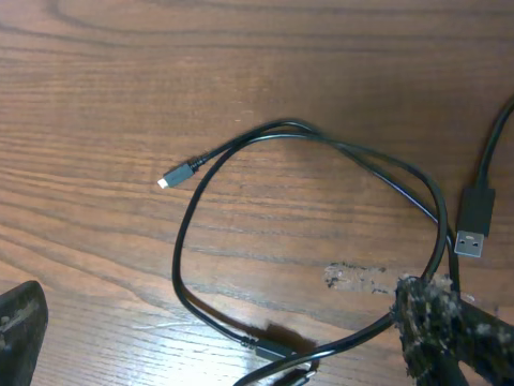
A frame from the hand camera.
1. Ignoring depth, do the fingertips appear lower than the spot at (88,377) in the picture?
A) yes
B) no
B)
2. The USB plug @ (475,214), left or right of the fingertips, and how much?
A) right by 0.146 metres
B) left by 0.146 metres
A)
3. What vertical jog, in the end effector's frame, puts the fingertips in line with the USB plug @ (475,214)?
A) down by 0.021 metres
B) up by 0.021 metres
A)
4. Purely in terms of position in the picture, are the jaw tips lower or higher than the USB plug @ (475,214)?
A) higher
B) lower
B)
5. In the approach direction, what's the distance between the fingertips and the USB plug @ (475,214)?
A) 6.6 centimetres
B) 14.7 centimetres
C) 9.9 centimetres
C)
